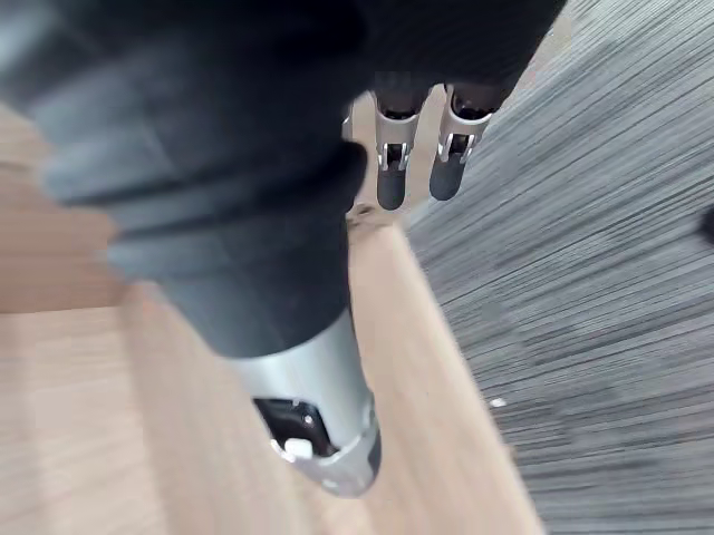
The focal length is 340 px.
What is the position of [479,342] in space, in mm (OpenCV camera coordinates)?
(249, 118, 641)

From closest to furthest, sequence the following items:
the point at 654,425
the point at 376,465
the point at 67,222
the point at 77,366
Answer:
the point at 376,465, the point at 67,222, the point at 654,425, the point at 77,366

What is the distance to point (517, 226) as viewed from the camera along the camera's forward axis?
0.59 m

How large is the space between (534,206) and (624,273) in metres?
0.16

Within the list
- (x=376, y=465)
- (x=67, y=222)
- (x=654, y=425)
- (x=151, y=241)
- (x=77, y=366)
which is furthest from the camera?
(x=77, y=366)

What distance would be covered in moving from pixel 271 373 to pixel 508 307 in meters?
0.62

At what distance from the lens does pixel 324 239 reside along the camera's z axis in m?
0.06

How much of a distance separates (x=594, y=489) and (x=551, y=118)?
598mm

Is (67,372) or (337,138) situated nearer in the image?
(337,138)

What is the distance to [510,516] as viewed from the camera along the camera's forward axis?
563 millimetres

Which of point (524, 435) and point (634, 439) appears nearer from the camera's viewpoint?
point (634, 439)

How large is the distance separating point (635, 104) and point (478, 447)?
0.59 metres

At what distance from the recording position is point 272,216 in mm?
53

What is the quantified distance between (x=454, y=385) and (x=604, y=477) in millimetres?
253

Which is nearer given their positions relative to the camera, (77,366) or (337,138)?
(337,138)

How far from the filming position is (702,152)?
17.36 inches

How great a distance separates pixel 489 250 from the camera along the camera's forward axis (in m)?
0.62

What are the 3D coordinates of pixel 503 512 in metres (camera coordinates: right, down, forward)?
(0.263, 0.390, 0.569)

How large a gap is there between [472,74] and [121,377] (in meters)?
0.69

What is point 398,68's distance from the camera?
0.06m

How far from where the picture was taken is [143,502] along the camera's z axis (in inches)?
20.90

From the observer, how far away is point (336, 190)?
0.190 feet

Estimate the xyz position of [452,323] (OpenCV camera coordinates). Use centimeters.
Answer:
(20.9, 8.6, 67.3)
